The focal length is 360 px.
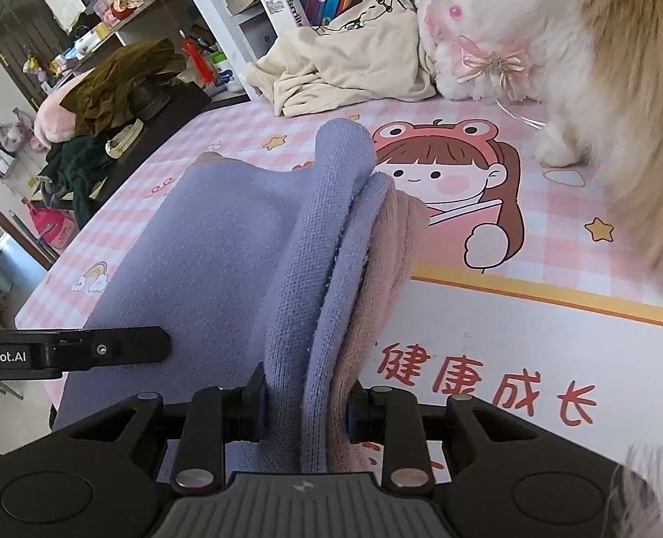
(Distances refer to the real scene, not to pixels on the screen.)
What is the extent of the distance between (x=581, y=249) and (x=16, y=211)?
2892 mm

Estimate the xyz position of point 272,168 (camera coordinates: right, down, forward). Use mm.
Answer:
(-70, -121, 422)

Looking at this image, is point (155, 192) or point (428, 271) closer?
point (428, 271)

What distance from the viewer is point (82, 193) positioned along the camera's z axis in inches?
24.52

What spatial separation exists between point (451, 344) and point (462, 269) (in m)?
0.059

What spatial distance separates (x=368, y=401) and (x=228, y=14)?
66.3 cm

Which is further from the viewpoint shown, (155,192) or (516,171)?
(155,192)

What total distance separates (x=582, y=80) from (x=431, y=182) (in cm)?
16.4

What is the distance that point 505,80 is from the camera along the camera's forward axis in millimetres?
334

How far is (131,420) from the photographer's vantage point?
6.8 cm

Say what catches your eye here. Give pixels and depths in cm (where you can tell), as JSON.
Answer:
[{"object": "frog hat", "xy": [456, 138], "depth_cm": 34.5}, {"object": "pinkish-brown band", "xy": [387, 273]}]

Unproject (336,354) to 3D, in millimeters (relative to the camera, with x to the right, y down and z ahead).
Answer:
(2, 26, 111)

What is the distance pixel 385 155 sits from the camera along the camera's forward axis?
0.362m

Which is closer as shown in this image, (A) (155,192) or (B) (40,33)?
(A) (155,192)

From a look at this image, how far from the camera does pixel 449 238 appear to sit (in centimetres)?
26.4

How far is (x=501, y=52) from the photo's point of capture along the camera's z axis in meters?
0.314

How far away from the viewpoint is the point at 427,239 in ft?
0.889

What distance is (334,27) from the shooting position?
1.570 ft
